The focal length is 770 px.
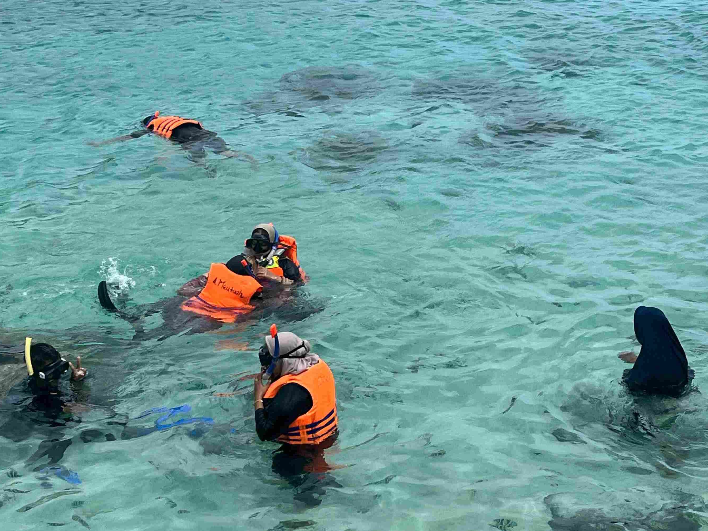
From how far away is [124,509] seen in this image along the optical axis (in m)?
5.84

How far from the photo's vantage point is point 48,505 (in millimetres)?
5823

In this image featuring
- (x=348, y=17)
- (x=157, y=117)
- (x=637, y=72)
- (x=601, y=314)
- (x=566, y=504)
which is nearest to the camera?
(x=566, y=504)

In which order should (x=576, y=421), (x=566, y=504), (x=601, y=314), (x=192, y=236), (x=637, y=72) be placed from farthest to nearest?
(x=637, y=72) > (x=192, y=236) > (x=601, y=314) > (x=576, y=421) > (x=566, y=504)

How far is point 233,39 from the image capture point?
21.7 metres

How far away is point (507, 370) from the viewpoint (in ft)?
25.1

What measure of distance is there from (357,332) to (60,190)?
264 inches

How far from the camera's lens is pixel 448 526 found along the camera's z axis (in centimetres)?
557

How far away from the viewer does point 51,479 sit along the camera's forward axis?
20.2 feet

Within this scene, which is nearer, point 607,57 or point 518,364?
point 518,364

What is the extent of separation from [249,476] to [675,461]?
135 inches

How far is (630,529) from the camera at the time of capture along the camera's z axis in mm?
5337

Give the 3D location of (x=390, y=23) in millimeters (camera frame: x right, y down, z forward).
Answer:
(1091, -7267, 23132)

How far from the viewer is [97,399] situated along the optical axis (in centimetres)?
730

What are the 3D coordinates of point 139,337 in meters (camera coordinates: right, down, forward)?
(-2.35, 0.79, 8.55)

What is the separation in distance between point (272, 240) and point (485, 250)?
3030mm

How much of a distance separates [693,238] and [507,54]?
35.0 ft

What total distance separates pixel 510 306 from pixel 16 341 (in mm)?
5427

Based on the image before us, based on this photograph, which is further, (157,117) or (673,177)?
(157,117)

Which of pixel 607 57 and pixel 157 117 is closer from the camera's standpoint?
pixel 157 117

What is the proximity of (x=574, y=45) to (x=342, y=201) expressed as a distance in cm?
1118

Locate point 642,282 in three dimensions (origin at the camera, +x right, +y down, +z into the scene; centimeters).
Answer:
(347, 20, 919)

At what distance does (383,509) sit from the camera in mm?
5781
